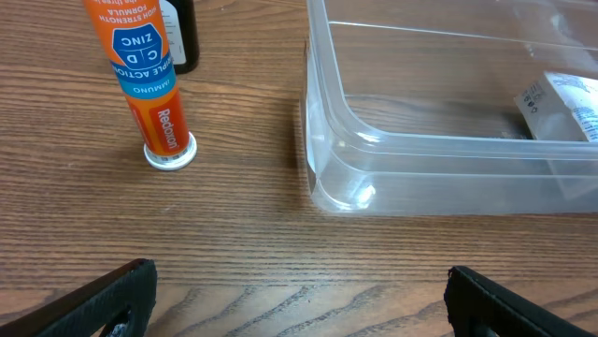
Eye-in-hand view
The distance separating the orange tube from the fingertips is 11.5 cm.
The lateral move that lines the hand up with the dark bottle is 8.6 cm to the left.
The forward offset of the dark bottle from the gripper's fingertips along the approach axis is 17.9 cm.
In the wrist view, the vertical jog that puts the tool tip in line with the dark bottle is 5.4 cm up.
